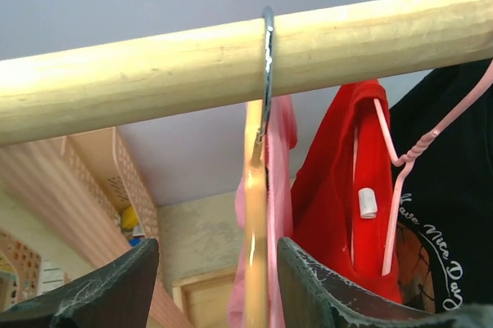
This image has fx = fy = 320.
sideways offset the black printed t-shirt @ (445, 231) vs gripper
I need it in mm.
Answer:
254 to the right
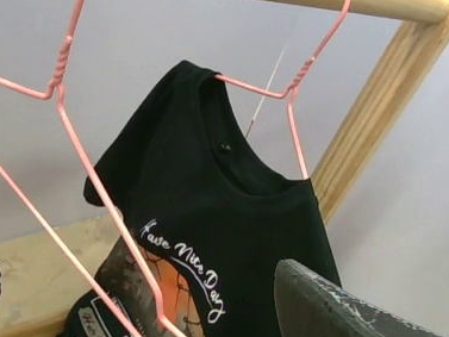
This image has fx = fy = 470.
sideways offset the black printed t-shirt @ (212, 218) vs gripper
I need it in mm.
Answer:
60 to the right
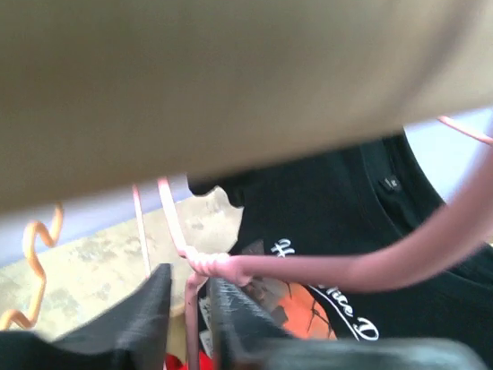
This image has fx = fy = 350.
sideways offset the black printed t-shirt @ (352, 200) vs gripper
I need it in mm.
Answer:
139 to the right
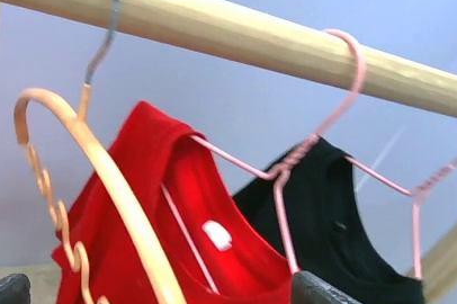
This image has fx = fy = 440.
sideways offset the black shirt @ (333, 249) vs gripper
I need it in mm.
Answer:
171 to the right
